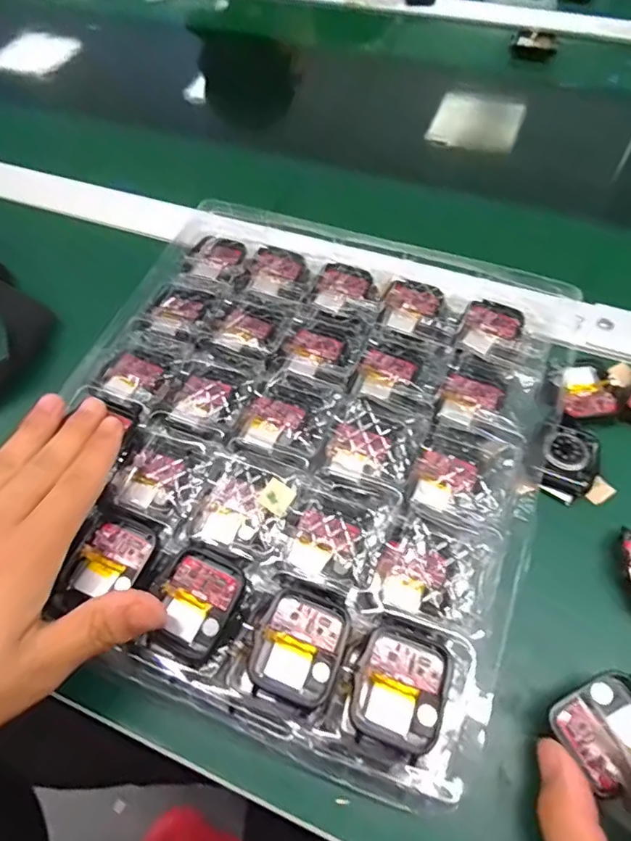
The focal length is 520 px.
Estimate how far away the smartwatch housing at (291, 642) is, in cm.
23.1
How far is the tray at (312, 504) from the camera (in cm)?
29.5
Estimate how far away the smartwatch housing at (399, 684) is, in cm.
22.1
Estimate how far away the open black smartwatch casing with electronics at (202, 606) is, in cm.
24.4
